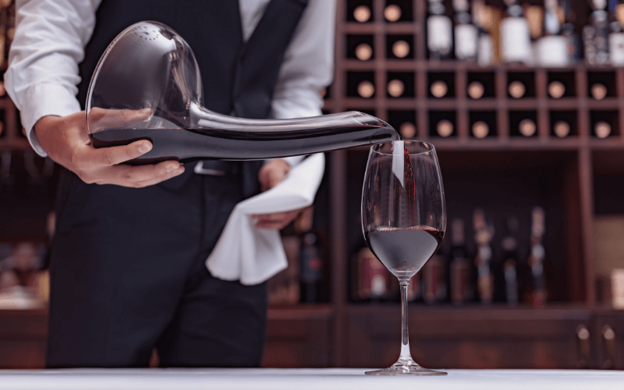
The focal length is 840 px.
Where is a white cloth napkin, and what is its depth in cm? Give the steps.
Pixel: (262, 243)
Opposite edges: (223, 279), (321, 153)
Size in pixels = √((321 − 223)² + (279 − 153)²) = 160 px
Physical size ≈ 22.9 cm
Distance from the camera = focal length × physical size ÷ size in pixels = 840 × 22.9 ÷ 160 = 120.2 cm
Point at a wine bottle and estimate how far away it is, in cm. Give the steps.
Pixel: (537, 260)
Opposite edges: (537, 207), (537, 306)
Size in pixels = 306 − 207 = 99 px
Physical size ≈ 29.2 cm
Distance from the camera = focal length × physical size ÷ size in pixels = 840 × 29.2 ÷ 99 = 247.8 cm
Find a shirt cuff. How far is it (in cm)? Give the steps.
Pixel: (46, 108)
Opposite edges: (26, 136), (64, 86)
Size in pixels = √((64 − 26)² + (136 − 86)²) = 63 px
Physical size ≈ 8.0 cm
Distance from the camera = focal length × physical size ÷ size in pixels = 840 × 8.0 ÷ 63 = 106.7 cm
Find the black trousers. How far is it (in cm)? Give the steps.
Pixel: (147, 278)
Opposite edges: (57, 232), (264, 335)
Size in pixels = √((264 − 57)² + (335 − 232)²) = 231 px
Physical size ≈ 32.2 cm
Distance from the camera = focal length × physical size ÷ size in pixels = 840 × 32.2 ÷ 231 = 117.1 cm
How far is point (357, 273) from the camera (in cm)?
234.2
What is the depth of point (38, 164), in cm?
235.9
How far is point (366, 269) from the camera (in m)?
2.316
